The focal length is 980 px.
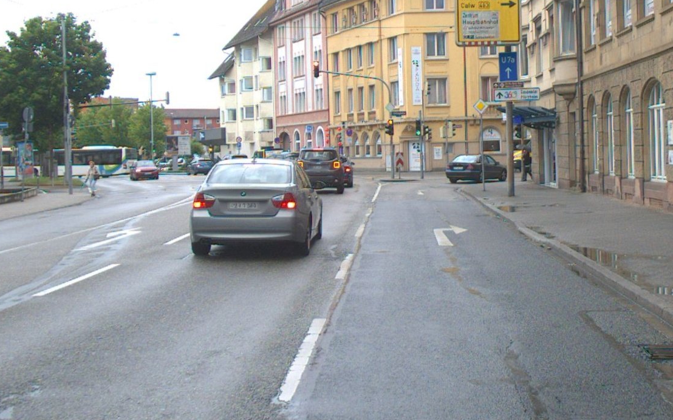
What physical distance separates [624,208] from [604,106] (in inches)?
247

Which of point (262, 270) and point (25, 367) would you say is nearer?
point (25, 367)

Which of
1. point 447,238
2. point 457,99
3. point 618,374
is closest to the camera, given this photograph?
point 618,374

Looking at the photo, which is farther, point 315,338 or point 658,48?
point 658,48

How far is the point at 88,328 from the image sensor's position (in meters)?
8.90

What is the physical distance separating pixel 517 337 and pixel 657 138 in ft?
54.0

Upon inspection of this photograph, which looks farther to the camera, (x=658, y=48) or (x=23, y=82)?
(x=23, y=82)

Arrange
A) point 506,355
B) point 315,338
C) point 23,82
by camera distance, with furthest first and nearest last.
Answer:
point 23,82, point 315,338, point 506,355

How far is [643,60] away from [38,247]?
1428 cm

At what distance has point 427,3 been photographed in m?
71.2

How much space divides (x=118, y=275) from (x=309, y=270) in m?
2.39

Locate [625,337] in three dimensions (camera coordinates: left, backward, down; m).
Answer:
(-2.42, -8.07, 1.02)

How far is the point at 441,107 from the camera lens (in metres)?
71.4

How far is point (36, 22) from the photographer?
64378 mm

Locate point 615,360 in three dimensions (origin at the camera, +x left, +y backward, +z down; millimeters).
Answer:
(-2093, -7272, 1081)

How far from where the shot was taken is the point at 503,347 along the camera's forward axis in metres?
7.64

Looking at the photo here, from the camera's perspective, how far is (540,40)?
4074 centimetres

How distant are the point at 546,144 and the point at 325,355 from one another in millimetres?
34540

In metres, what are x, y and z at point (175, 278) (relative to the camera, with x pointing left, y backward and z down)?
(1.94, -12.28, 0.79)

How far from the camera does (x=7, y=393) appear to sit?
660 cm

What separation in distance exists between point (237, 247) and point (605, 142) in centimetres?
1656

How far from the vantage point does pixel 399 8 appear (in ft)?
236

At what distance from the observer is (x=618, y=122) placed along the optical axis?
1029 inches
